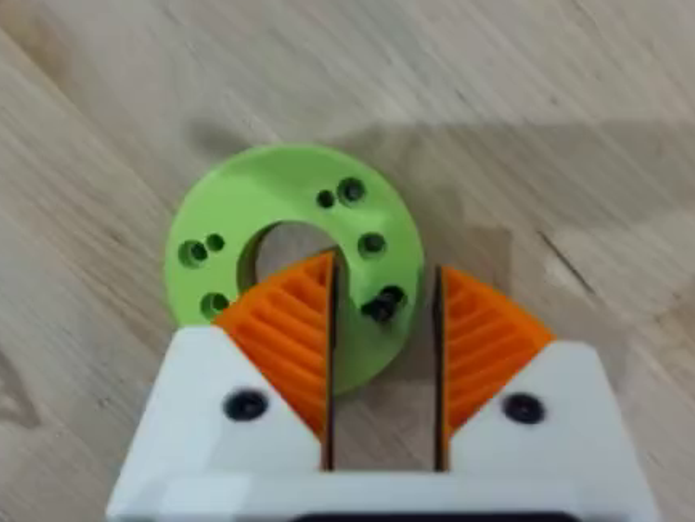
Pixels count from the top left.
depth at the spot at (475, 384) (cm) ... 15
farther one between the spot at (201, 137) and the spot at (256, 440) ... spot at (201, 137)
camera range to the spot at (268, 108) (cm) ... 22
